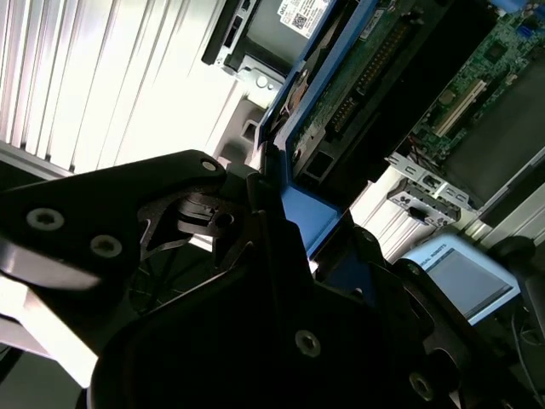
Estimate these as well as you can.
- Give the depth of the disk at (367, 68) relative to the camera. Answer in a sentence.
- The camera is separated from the disk at (367, 68) by 0.119 meters.
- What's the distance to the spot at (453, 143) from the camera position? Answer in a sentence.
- The distance between the lens and the spot at (453, 143) is 0.488 meters.
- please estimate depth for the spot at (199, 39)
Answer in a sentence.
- From the lens, the spot at (199, 39) is about 0.444 meters away.
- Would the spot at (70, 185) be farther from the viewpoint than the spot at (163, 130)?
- no
